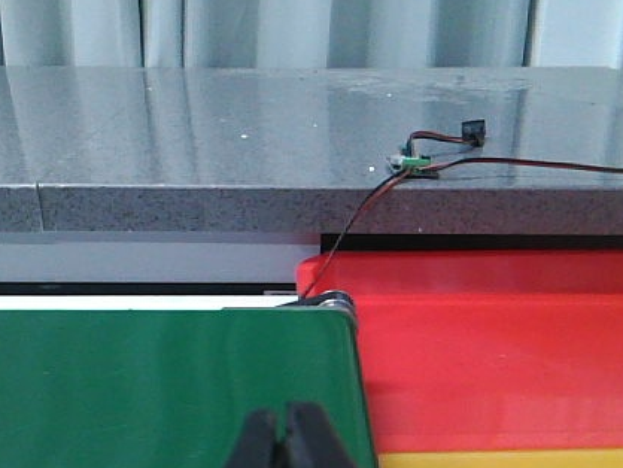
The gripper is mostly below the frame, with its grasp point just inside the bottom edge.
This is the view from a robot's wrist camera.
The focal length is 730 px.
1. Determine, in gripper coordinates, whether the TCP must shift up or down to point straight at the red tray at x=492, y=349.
down
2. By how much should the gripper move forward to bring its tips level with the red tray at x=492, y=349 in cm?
roughly 36.5 centimetres
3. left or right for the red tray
right
